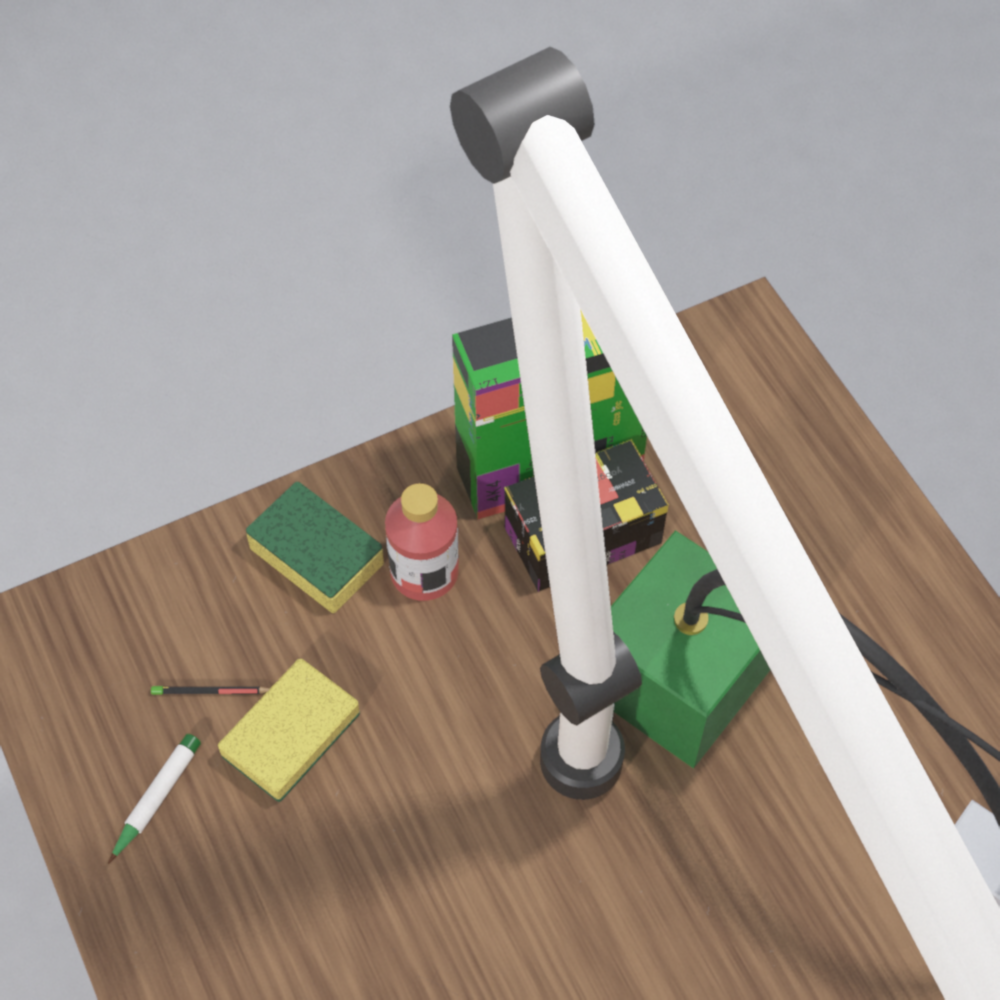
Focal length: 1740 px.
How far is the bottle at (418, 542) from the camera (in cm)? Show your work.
Real size ~ 5.9 cm
Edge pixels: (387, 544), (457, 540)
Size in the image = sqrt((457 - 387)**2 + (544 - 540)**2) = 70 px
Depth = focal length * real size / size in the image = 1740 * 5.9 / 70 = 146.7 cm
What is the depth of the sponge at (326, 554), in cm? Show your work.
Real size ~ 11.0 cm
Edge pixels: (267, 508), (363, 583)
Size in the image = sqrt((363 - 267)**2 + (583 - 508)**2) = 122 px
Depth = focal length * real size / size in the image = 1740 * 11.0 / 122 = 156.9 cm
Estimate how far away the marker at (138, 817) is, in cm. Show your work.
Real size ~ 12.4 cm
Edge pixels: (108, 863), (194, 736)
Size in the image = sqrt((194 - 108)**2 + (863 - 736)**2) = 153 px
Depth = focal length * real size / size in the image = 1740 * 12.4 / 153 = 141.0 cm
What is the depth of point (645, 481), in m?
1.52
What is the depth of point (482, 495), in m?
1.55
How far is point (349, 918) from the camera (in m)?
1.40
